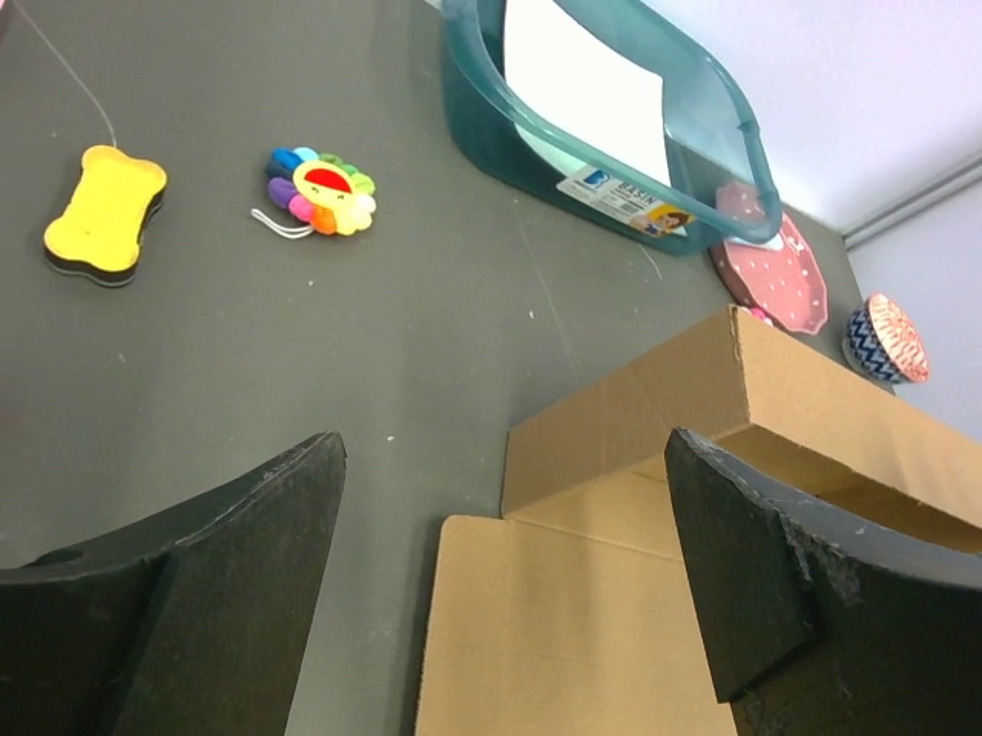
<question>Someone facing the camera is told to glance toward the flower toy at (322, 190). With 12 o'clock straight ahead, should they glance nearer 3 o'clock or 9 o'clock?</question>
<answer>3 o'clock.</answer>
<question>With sorted(objs, key=lambda o: o.x), would the flower toy appear before or after a detection at the image's centre column?</question>
<answer>Before.</answer>
